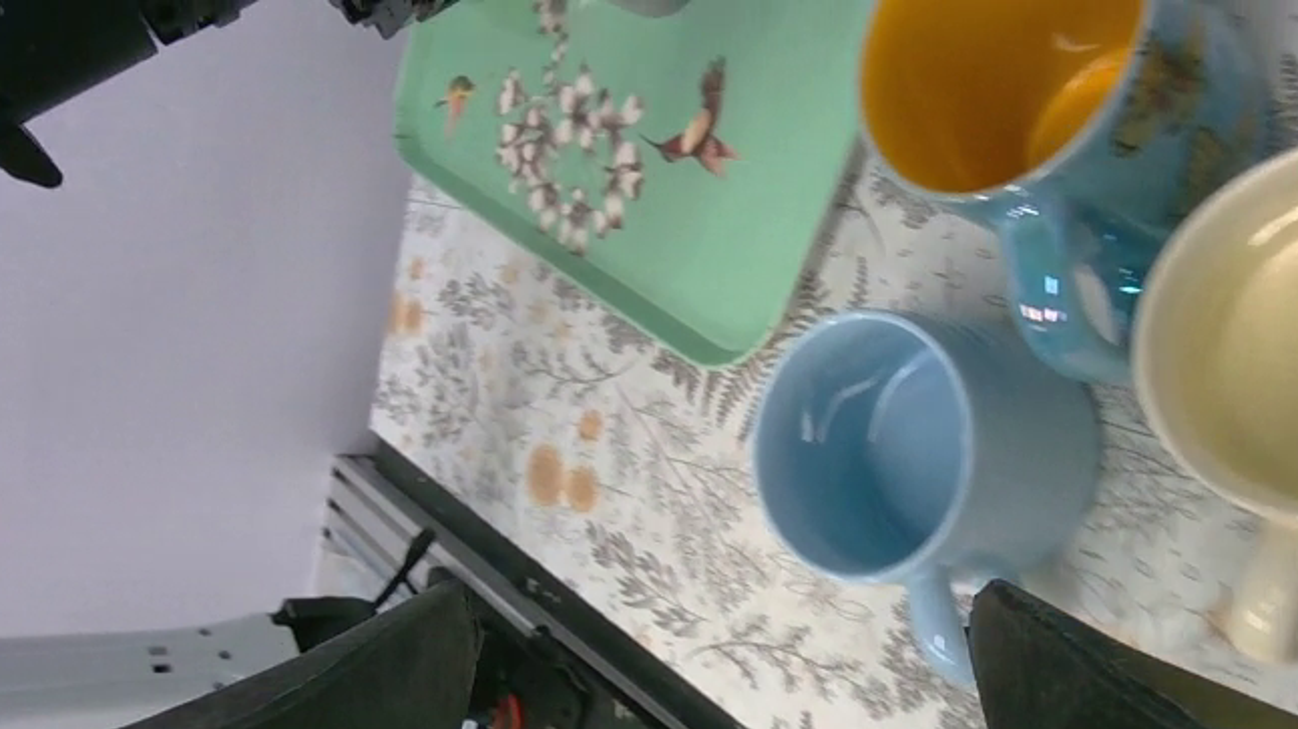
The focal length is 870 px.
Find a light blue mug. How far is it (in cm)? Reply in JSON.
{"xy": [927, 442], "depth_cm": 35.9}
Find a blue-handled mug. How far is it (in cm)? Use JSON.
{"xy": [1116, 105], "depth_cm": 20.1}
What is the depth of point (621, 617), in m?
0.50
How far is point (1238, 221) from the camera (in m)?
0.22
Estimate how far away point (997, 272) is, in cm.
34.3
